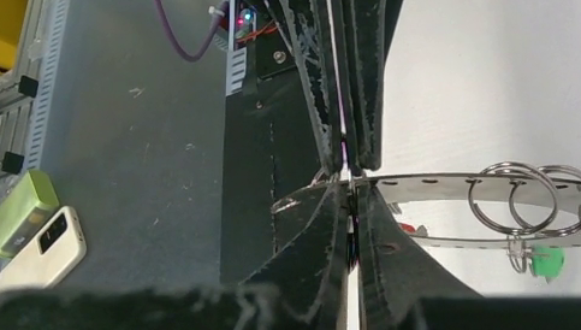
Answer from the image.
1. Between point (372,211) and the phone seen at (41,245), how far is it? Reply in plain English.
Roughly 65.9 cm in a straight line.
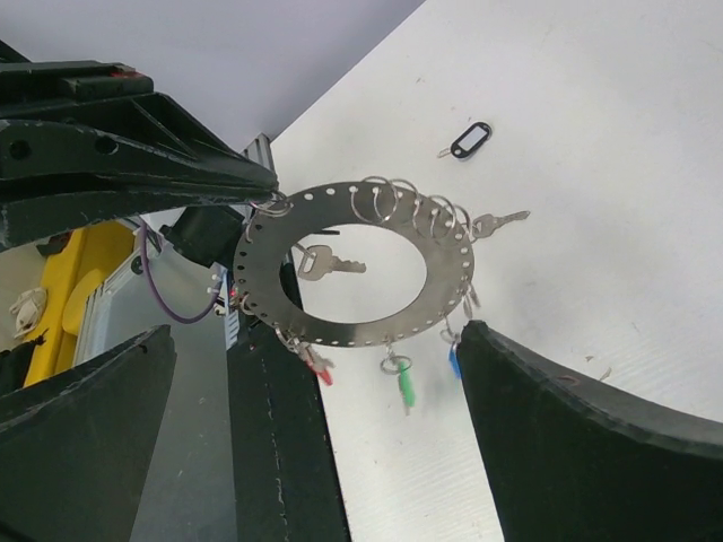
2. Between point (2,394) and the black-tagged key seen at (470,140), how far is it? Reply in plain English.
Roughly 257.7 cm in a straight line.
